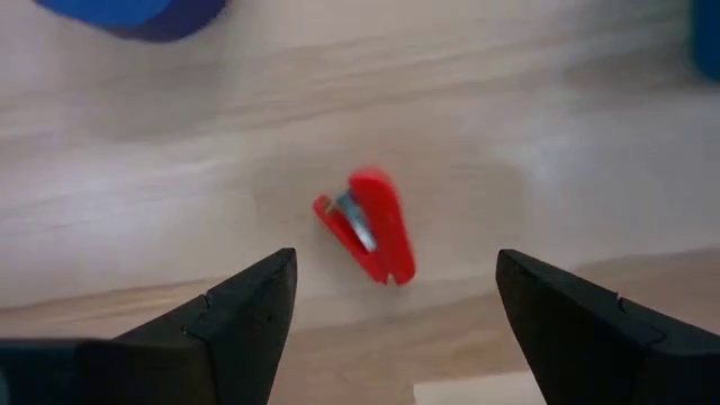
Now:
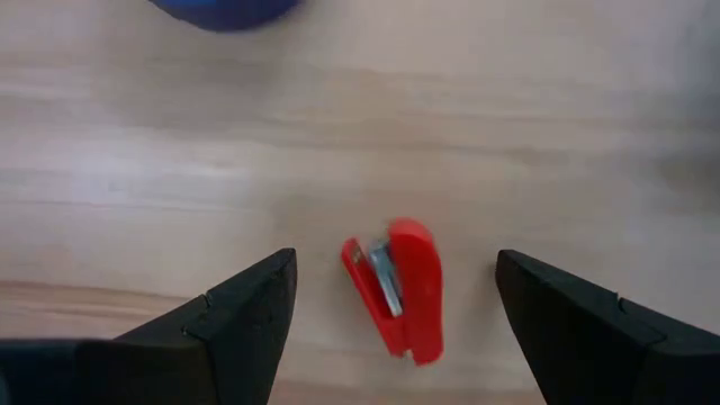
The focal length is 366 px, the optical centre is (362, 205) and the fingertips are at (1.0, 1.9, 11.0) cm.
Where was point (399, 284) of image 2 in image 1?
[367, 220]
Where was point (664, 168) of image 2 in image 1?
[574, 76]
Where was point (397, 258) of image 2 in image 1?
[360, 199]
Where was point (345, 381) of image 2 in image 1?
[345, 318]
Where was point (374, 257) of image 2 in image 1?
[341, 205]
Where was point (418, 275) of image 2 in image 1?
[380, 208]
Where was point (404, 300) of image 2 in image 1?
[374, 233]
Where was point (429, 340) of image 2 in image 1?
[402, 260]
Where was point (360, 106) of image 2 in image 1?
[301, 81]
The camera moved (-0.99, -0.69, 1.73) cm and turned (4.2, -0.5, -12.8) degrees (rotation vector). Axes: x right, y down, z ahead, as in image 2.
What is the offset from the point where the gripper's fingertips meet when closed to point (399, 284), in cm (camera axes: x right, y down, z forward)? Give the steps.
Same point in image 1: (367, 220)
Lens distortion: small
Without the rotation = (367, 220) rotated by (-4.2, 0.5, 12.8) degrees = (364, 248)
Disparity in y = 248 − 284 = -36 px
Pixels from centre = 248 − 205 = 43 px
Depth = (focal length × move down − pixels from centre × move ahead) / disparity = (366 × (-0.69) − 43 × 1.73) / (-36) = (-252.54 − 74.39) / (-36) = -326.93 / (-36) = 9.1 cm
Right of the camera = (x − centre x) × depth / focal length = (399 − 362) × 9.1 / 366 = 0.9 cm
Down from the camera = (y − centre y) × depth / focal length = (284 − 205) × 9.1 / 366 = 2.0 cm
From the fingertips = (right, down, depth) − fingertips = (0.9, 2.0, 9.1) − (1.0, 1.9, 11.0) = (-0.1, 0.1, -1.9) cm
Between the fingers? yes
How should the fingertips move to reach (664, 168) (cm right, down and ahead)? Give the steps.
Same point in image 1: (574, 76)
Lens distortion: small
Without the rotation = (574, 76) rotated by (-4.2, 0.5, 12.8) degrees = (595, 154)
Disparity in x = 595 − 664 = -69 px
Pixels from centre = 595 − 362 = 233 px
Depth = (focal length × move right − pixels from centre × move ahead) / disparity = (366 × (-0.99) − 233 × 1.73) / (-69) = (-362.34 − 403.09) / (-69) = -765.43 / (-69) = 11.1 cm
Right of the camera ≈ 9.3 cm
Down from the camera ≈ -1.2 cm
From the fingertips = (right, down, depth) − fingertips = (9.3, -1.2, 11.1) − (1.0, 1.9, 11.0) = (8.3, -3.1, 0.1) cm
Between the fingers? no
